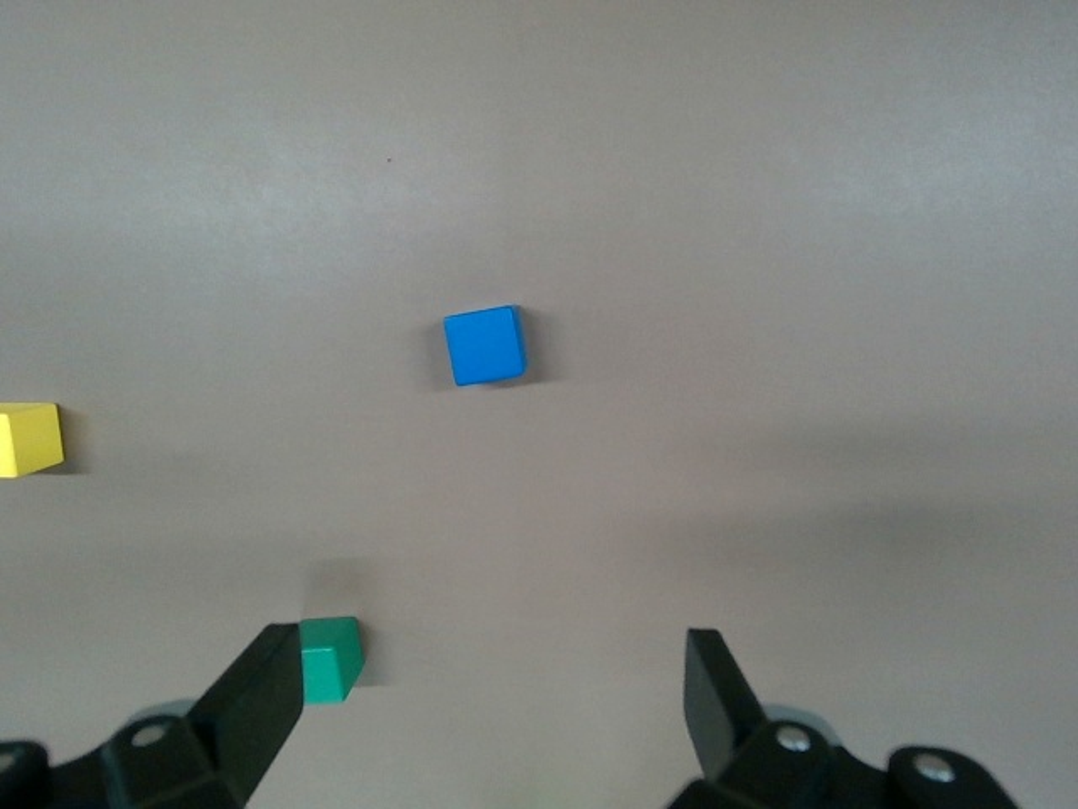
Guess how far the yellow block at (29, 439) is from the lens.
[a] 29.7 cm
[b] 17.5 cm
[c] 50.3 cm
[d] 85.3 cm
c
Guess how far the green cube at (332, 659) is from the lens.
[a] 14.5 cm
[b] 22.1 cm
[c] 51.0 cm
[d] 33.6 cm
c
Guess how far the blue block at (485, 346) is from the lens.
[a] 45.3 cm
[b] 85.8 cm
a
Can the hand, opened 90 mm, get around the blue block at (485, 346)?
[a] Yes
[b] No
a
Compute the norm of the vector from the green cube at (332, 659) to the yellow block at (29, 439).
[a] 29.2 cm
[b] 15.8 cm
a
